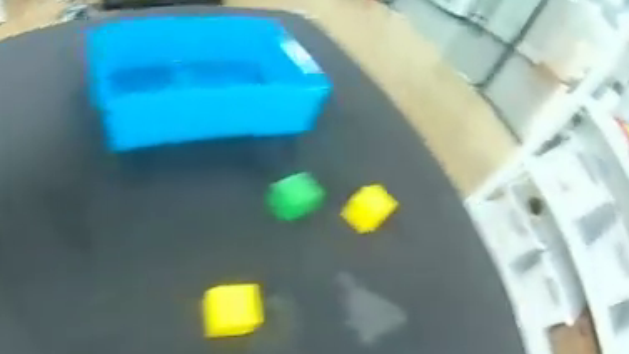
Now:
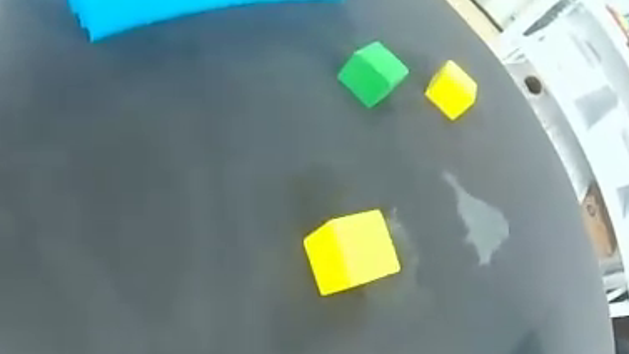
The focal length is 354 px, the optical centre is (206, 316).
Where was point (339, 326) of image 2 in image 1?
out of view
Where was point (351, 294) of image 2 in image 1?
[231, 341]
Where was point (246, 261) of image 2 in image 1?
[169, 310]
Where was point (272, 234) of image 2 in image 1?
[189, 297]
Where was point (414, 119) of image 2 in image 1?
[325, 230]
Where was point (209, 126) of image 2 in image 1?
[170, 225]
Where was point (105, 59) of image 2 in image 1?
[122, 167]
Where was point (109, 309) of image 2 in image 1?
[84, 320]
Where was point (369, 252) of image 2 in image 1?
[237, 312]
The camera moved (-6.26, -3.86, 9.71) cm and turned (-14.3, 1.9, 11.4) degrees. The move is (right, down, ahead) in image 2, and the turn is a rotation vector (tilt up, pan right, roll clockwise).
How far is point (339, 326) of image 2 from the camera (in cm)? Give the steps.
Same point in image 1: out of view, so can't triangulate
Depth ≈ 16.2 cm
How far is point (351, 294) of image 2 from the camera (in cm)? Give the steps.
Same point in image 1: (231, 341)
Lens distortion: too large to triangulate
Depth ≈ 16.4 cm
